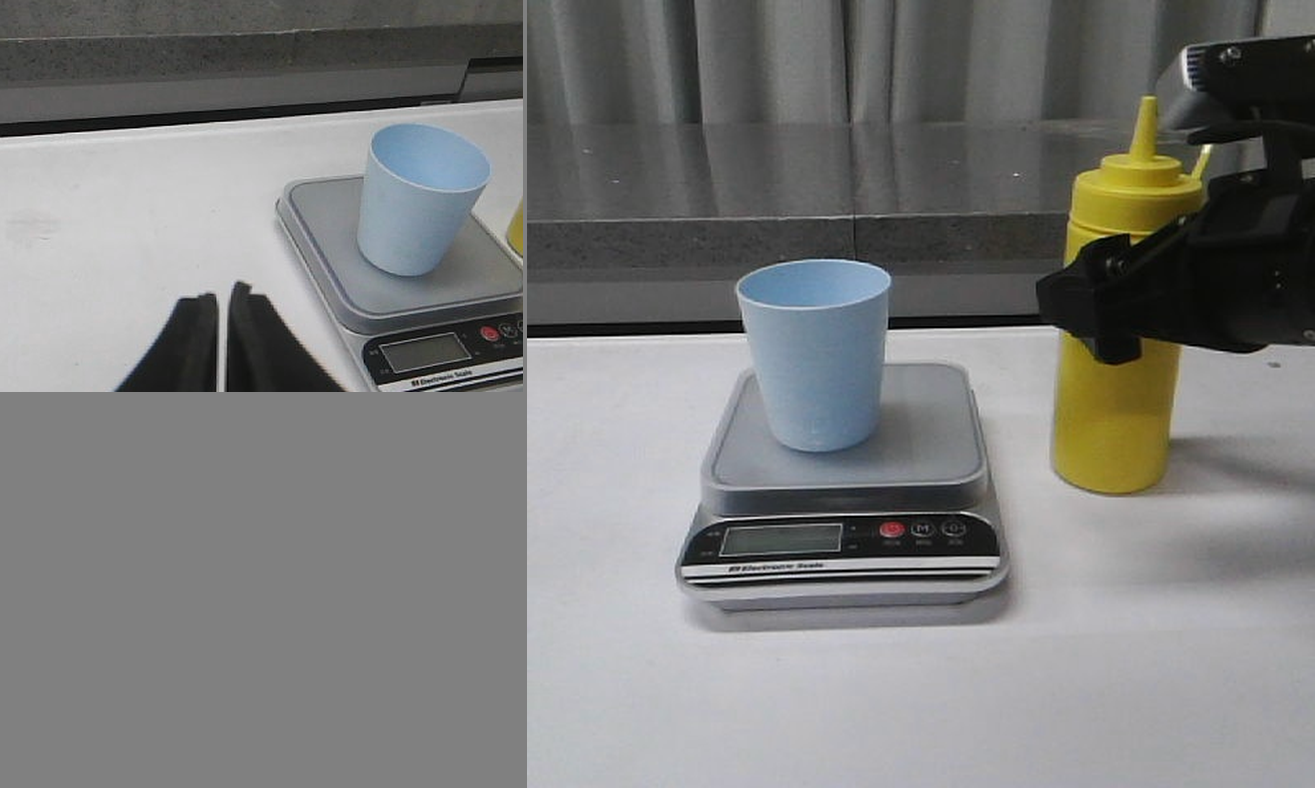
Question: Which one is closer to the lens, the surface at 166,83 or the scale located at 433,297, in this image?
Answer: scale located at 433,297

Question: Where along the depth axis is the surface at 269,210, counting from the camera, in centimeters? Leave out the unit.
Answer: 54.9

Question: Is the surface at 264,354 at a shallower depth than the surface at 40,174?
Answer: Yes.

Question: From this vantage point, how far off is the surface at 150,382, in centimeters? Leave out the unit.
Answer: 8.6

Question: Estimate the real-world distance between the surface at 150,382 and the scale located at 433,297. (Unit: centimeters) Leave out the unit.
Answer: 37.3

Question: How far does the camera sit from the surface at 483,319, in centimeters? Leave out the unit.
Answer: 44.6

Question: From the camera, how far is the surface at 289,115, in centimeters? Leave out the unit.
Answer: 69.5

